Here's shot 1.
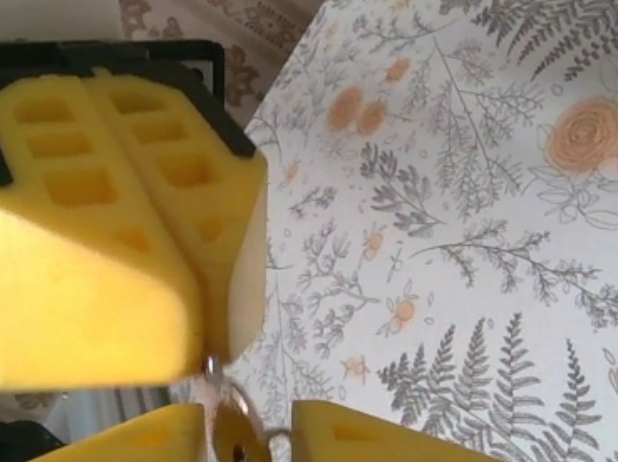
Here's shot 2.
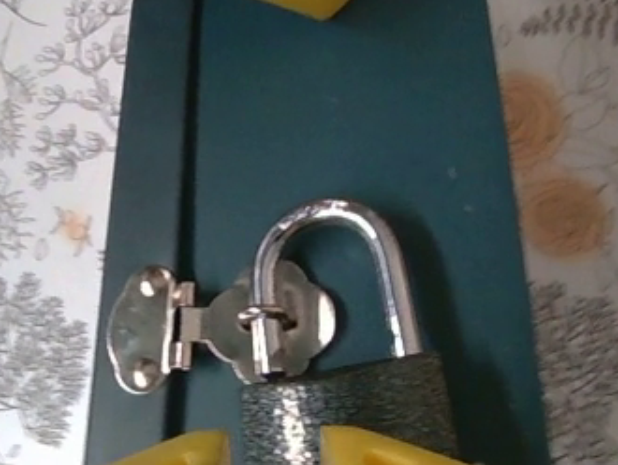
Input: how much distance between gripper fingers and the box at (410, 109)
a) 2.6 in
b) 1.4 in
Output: a
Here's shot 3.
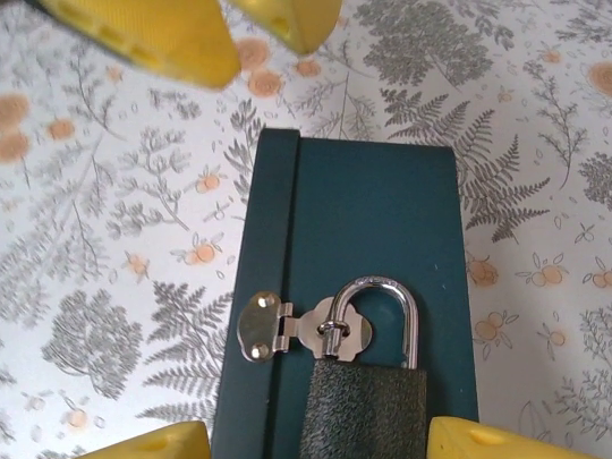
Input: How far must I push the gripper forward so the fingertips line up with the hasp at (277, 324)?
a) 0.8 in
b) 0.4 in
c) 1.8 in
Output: c
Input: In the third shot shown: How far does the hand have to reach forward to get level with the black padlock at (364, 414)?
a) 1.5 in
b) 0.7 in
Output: b
